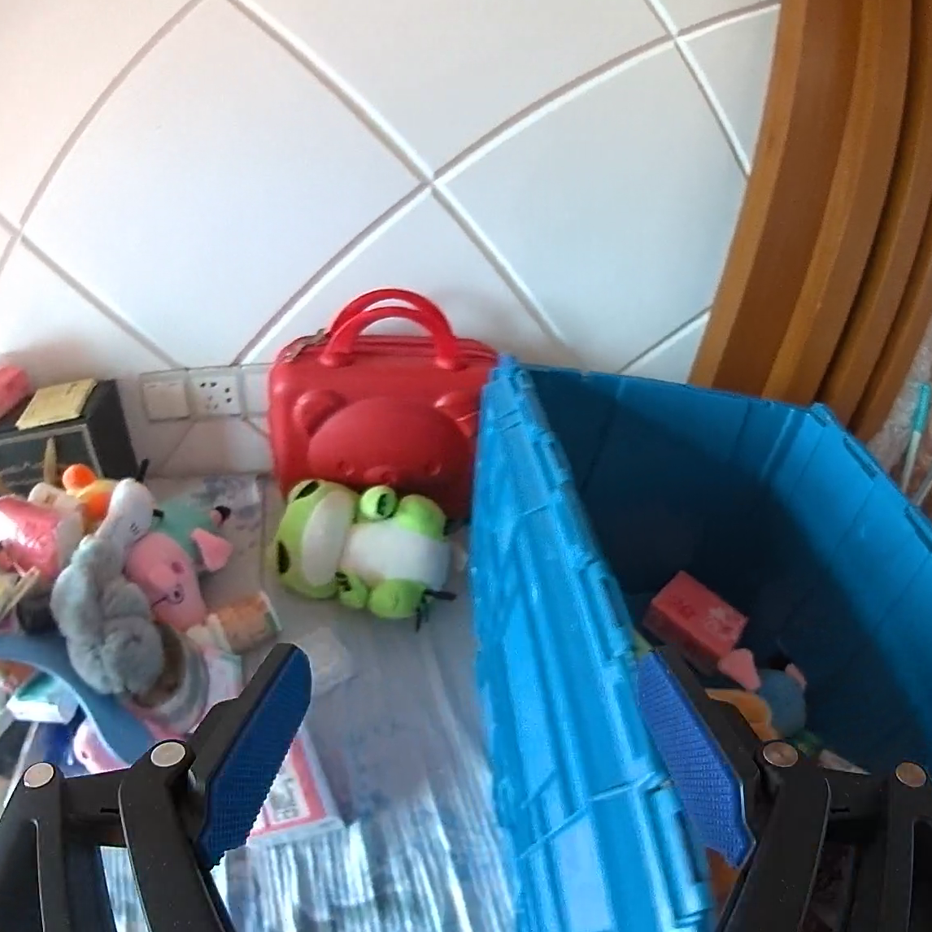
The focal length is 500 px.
If you reflected this image in a mirror held along its bottom edge, would the reflection show the grey fur toy at (103, 613) to the left or right of the green frog toy at (374, 550)?
Answer:
Left.
If the green frog toy at (374, 550) were moved halfway toward the grey fur toy at (103, 613), would it then be right of the grey fur toy at (103, 613) in the camera's view?
Answer:
Yes.
